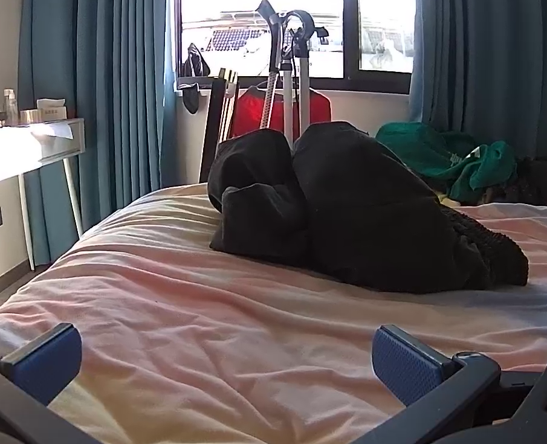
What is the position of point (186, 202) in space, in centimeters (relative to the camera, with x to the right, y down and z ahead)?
(-16.4, -3.8, 84.2)

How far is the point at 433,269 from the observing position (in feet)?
1.819

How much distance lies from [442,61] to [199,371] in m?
1.891

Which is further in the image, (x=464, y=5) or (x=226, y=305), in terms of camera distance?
(x=464, y=5)

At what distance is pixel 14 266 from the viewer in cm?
209.8

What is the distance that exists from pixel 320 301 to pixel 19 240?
2170mm

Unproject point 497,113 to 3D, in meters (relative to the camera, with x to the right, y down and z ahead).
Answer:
(1.050, -0.499, 1.870)

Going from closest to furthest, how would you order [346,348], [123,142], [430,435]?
1. [430,435]
2. [346,348]
3. [123,142]

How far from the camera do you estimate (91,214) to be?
2.195 metres

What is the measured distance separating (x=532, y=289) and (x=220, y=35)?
2045 mm

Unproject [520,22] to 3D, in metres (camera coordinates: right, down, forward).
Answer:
(1.197, -0.934, 1.753)

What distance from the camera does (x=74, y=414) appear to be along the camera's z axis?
0.297 m

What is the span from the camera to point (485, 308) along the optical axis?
0.507m

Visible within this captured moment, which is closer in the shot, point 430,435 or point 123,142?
point 430,435

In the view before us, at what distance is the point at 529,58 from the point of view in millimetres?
1773

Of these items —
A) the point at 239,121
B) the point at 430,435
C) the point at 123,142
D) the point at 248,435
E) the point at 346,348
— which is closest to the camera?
the point at 430,435

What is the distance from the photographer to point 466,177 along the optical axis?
1.635 meters

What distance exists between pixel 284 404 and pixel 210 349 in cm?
9.6

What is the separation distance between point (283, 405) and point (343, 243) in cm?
28.9

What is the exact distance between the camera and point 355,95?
2.081m

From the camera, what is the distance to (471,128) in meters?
1.911

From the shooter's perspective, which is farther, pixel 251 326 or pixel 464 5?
pixel 464 5

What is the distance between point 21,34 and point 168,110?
95.9 centimetres
